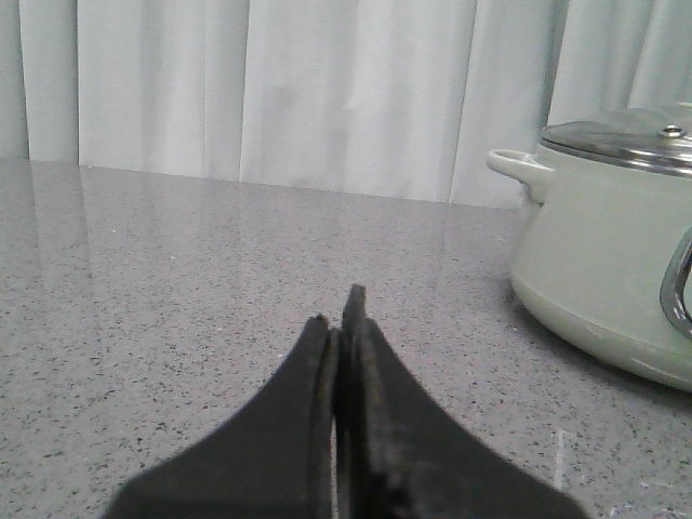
Determine the distance from the point at (581, 163) to the point at (349, 94).
A) 467 mm
B) 216 mm
A

From this vantage point, how far off is the point at (284, 56)?
A) 1369 mm
B) 729 mm
B

For the log: distance between the point at (89, 249) and the point at (284, 56)?
A) 230 mm
B) 388 mm
B

Guess how far the point at (675, 269) is from the lens.
A) 433 mm
B) 284 mm
B

